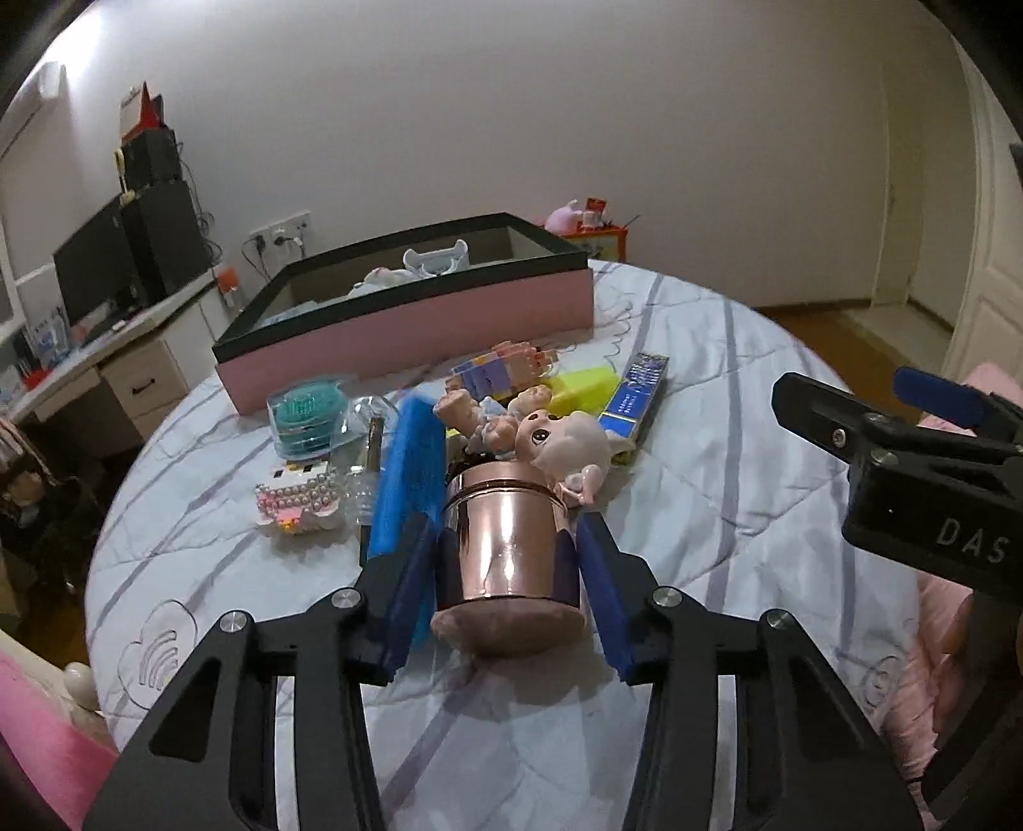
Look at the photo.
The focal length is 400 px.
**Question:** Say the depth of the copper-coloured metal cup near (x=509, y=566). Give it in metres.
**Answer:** 0.098 metres

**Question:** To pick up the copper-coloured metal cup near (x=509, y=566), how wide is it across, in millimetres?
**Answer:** 39 millimetres

